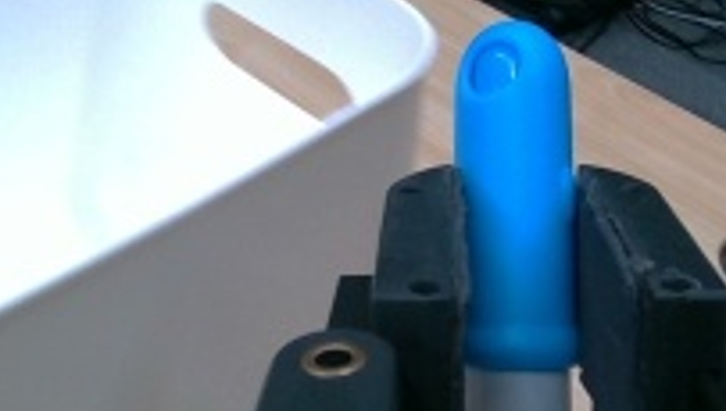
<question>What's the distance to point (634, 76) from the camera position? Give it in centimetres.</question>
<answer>170.0 centimetres or so.</answer>
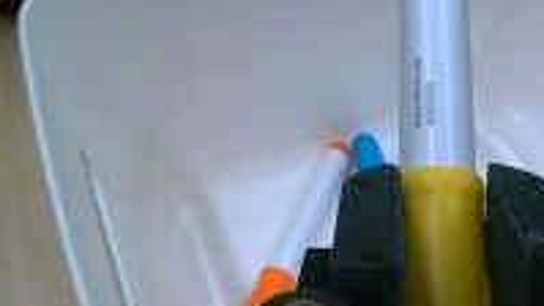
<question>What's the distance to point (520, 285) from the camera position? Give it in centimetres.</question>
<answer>7.1 centimetres or so.</answer>
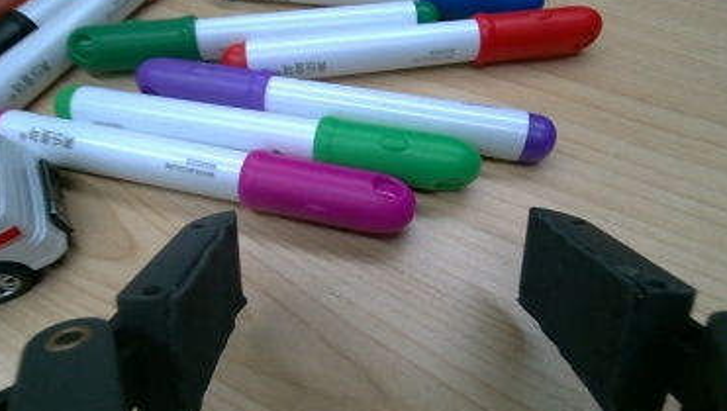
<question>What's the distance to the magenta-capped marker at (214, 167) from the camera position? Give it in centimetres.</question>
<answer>11.9 centimetres or so.</answer>
